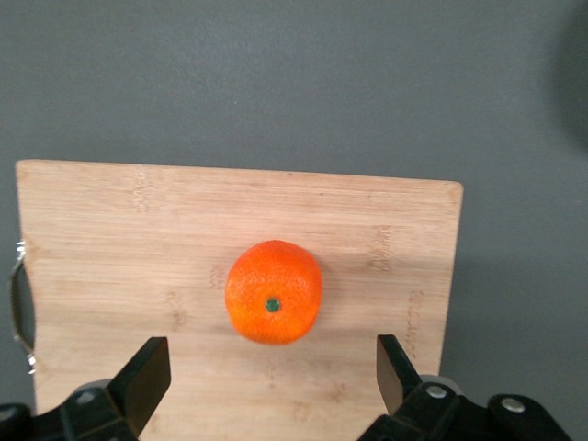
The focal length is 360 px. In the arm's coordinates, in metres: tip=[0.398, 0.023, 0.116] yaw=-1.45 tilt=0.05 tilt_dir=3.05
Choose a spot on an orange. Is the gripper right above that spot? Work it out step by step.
Orange: at (274, 280)
Where the gripper would land: (281, 311)
Gap right in the image ≈ -0.004 m
Gap up in the image ≈ 0.019 m
Image right, in the arm's axes = (cos(yaw), sin(yaw)) = (cos(-1.45), sin(-1.45)) = (0.121, -0.993)
Image up, in the arm's axes = (-sin(yaw), cos(yaw)) = (0.993, 0.121)
Move = gap right × image right + gap up × image up = -0.004 × (0.121, -0.993) + 0.019 × (0.993, 0.121) = (0.018, 0.006) m
Target = tip + move = (0.398, 0.023) + (0.018, 0.006) = (0.416, 0.029) m
Length of the move = √(0.018² + 0.006²) = 0.019 m
Lined up (within 0.02 m)? 0.019 < 0.02, so yes
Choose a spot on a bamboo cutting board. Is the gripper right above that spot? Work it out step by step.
Bamboo cutting board: at (133, 245)
Where the gripper would land: (281, 311)
Gap right in the image ≈ -0.115 m
Gap up in the image ≈ 0.032 m
Image right, in the arm's axes = (cos(yaw), sin(yaw)) = (cos(-1.45), sin(-1.45)) = (0.121, -0.993)
Image up, in the arm's axes = (-sin(yaw), cos(yaw)) = (0.993, 0.121)
Move = gap right × image right + gap up × image up = -0.115 × (0.121, -0.993) + 0.032 × (0.993, 0.121) = (0.018, 0.118) m
Target = tip + move = (0.398, 0.023) + (0.018, 0.118) = (0.416, 0.141) m
Length of the move = √(0.018² + 0.118²) = 0.119 m
Lined up (within 0.02 m)? 0.119 ≥ 0.02, so no
